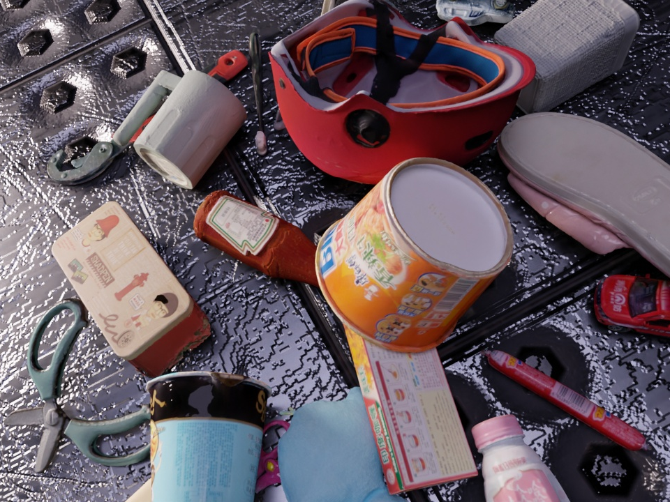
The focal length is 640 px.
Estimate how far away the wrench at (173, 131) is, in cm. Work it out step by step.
Edges: (61, 184), (237, 50)
Actual size across the view ≈ 26.4 cm
Size in pixels = √((237 - 61)² + (184 - 50)²) = 221 px
Depth = focal length · actual size / size in pixels = 640 · 26.4 / 221 = 76.5 cm
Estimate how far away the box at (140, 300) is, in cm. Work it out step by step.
Edges: (76, 224), (179, 359)
Actual size across the view ≈ 17.1 cm
Size in pixels = √((179 - 76)² + (359 - 224)²) = 170 px
Depth = focal length · actual size / size in pixels = 640 · 17.1 / 170 = 64.4 cm
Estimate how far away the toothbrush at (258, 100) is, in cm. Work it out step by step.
Edges: (253, 32), (261, 155)
Actual size across the view ≈ 14.6 cm
Size in pixels = √((261 - 253)² + (155 - 32)²) = 123 px
Depth = focal length · actual size / size in pixels = 640 · 14.6 / 123 = 76.0 cm
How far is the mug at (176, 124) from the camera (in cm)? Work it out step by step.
Edges: (215, 78), (150, 167)
Actual size across the view ≈ 12.2 cm
Size in pixels = √((215 - 150)² + (167 - 78)²) = 110 px
Depth = focal length · actual size / size in pixels = 640 · 12.2 / 110 = 71.0 cm
